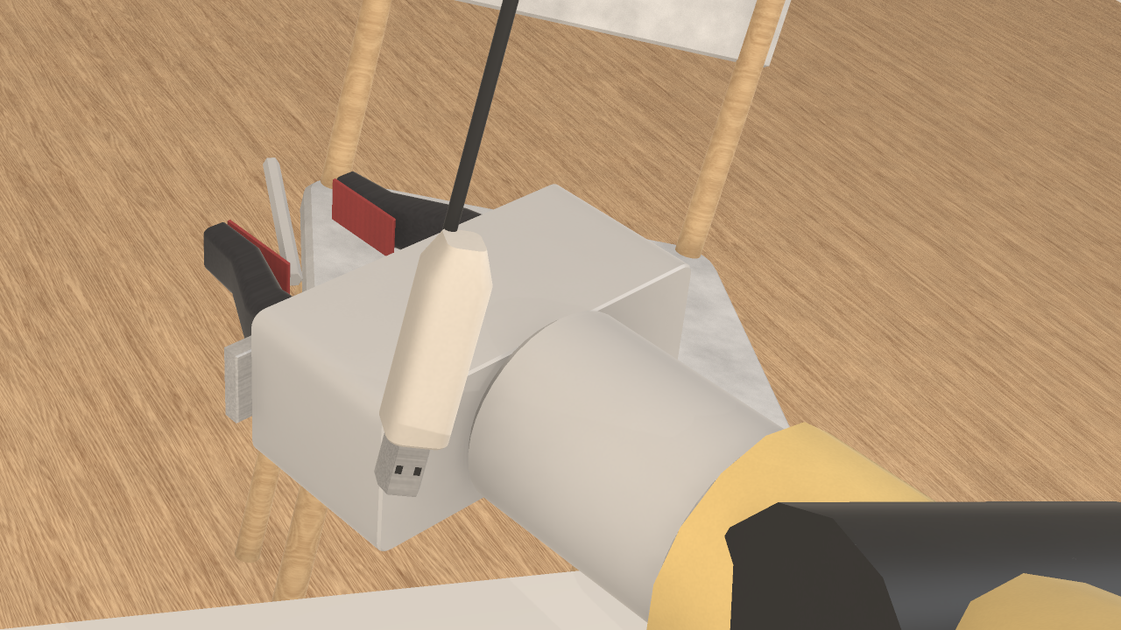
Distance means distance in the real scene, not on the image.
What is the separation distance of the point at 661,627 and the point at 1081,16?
223.04 inches

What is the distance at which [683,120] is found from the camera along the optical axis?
3.84 metres

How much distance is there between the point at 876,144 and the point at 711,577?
3685 mm

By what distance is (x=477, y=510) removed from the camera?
7.478ft

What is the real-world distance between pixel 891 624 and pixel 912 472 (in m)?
2.35

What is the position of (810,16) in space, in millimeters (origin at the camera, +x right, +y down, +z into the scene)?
(658, -787, 4887)

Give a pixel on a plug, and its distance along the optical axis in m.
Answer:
(432, 357), 0.324 m

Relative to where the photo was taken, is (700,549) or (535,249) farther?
(535,249)

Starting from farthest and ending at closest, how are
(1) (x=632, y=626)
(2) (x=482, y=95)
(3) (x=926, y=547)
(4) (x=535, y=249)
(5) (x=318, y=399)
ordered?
(1) (x=632, y=626) → (4) (x=535, y=249) → (5) (x=318, y=399) → (3) (x=926, y=547) → (2) (x=482, y=95)

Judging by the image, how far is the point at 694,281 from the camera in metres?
1.90

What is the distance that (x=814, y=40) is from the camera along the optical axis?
4676mm

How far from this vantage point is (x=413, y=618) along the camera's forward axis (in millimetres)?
793

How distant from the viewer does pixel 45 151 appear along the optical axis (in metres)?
2.87

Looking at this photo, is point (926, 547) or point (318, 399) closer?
point (926, 547)

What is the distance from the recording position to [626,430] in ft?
1.53

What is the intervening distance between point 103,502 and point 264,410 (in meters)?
1.64

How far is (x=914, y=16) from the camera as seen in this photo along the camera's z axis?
5.20 m

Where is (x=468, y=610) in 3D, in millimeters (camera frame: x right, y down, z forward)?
(-40, 129, 808)
